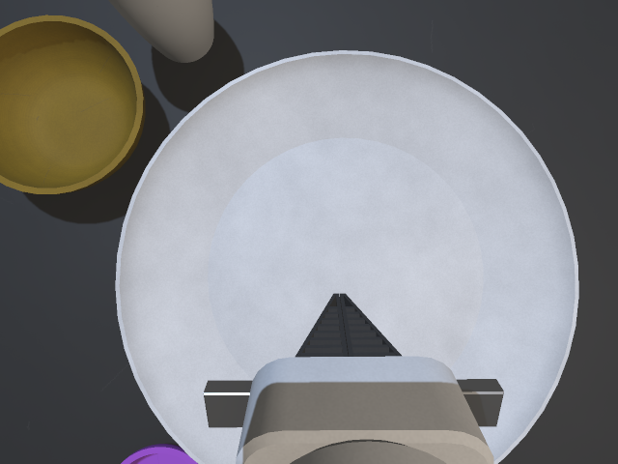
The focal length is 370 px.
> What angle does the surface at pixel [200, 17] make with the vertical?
Approx. 6 degrees.
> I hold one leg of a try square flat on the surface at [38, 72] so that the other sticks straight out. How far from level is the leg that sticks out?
Approx. 44 degrees.
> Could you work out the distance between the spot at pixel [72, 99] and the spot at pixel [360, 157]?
Approx. 16.3 cm.
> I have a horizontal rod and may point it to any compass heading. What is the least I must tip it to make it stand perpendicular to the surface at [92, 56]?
Approx. 37 degrees.
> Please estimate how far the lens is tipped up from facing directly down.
Approx. 4 degrees.
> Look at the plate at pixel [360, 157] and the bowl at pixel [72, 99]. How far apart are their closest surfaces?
Approx. 0.9 cm.
